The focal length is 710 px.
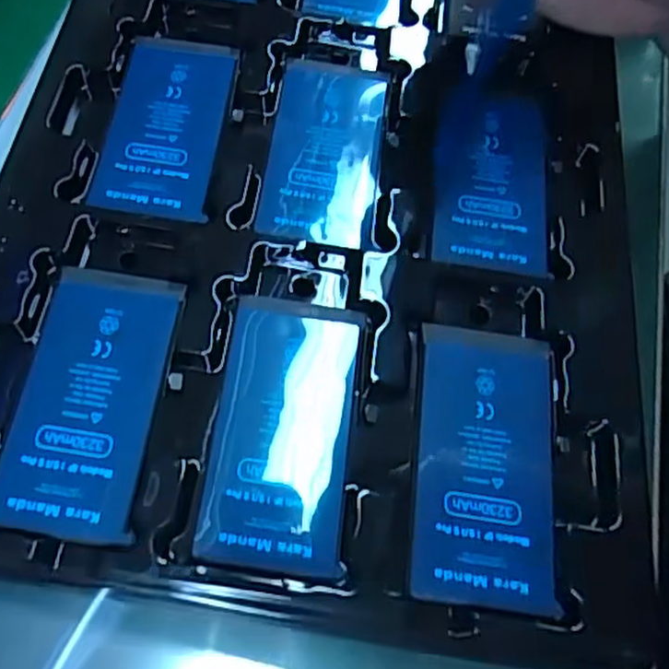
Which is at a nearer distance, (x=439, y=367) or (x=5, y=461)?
(x=5, y=461)

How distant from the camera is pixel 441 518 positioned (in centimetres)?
22.3

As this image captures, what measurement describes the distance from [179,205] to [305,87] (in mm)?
75

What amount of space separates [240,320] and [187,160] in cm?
6.9

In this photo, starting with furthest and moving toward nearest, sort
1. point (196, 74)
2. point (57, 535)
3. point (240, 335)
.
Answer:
1. point (196, 74)
2. point (240, 335)
3. point (57, 535)

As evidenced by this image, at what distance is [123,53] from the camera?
0.895ft

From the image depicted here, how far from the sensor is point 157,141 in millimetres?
262

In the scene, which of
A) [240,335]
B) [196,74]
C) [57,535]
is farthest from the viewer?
[196,74]

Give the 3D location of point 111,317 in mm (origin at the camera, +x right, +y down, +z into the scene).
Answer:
(-75, -7, 235)

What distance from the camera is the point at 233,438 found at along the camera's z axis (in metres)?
0.23

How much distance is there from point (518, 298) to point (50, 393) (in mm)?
160

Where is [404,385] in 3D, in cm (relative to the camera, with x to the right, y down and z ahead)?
(2.2, 1.6, 23.7)

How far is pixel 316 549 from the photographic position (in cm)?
21.8

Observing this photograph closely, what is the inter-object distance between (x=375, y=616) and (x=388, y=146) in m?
0.16

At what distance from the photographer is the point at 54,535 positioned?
0.21m

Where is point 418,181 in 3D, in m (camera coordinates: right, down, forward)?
(0.032, -0.060, 0.268)

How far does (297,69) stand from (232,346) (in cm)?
12.2

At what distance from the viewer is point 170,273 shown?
0.798ft

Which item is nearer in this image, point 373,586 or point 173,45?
point 373,586

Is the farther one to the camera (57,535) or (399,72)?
(399,72)

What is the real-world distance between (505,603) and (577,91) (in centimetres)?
19.4

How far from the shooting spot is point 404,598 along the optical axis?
0.22 meters

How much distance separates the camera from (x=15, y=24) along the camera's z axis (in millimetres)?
390
